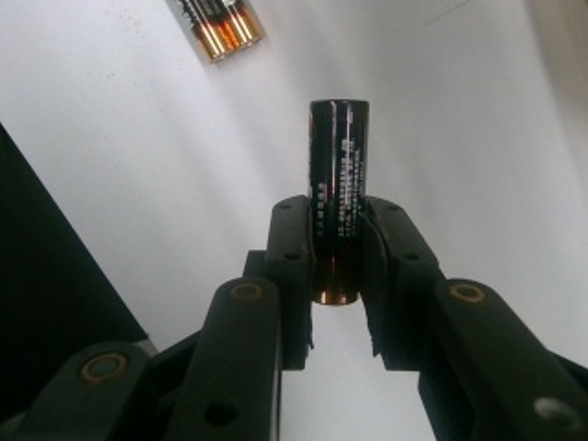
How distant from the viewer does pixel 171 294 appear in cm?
22.4

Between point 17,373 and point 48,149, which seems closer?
point 48,149

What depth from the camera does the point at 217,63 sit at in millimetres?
198

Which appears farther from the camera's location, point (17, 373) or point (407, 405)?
point (17, 373)

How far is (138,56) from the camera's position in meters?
0.196

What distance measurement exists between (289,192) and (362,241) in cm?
11.2

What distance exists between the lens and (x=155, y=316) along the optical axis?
228mm

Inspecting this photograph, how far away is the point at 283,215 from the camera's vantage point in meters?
0.103

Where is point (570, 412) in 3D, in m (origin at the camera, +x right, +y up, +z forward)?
(0.033, -0.023, 0.047)

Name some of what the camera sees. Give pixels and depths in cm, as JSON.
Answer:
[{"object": "white table", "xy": [482, 184], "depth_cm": 21.5}, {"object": "battery", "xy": [337, 197], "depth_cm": 9.9}]

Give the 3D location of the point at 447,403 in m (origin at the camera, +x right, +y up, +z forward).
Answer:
(0.026, -0.031, 0.066)

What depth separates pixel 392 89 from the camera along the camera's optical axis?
202 millimetres

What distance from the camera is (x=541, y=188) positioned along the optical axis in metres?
0.216

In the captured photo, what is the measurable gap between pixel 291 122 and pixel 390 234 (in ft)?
0.420

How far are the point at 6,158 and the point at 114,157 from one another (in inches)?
5.07

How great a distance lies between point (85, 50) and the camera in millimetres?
195

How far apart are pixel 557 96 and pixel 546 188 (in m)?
0.049
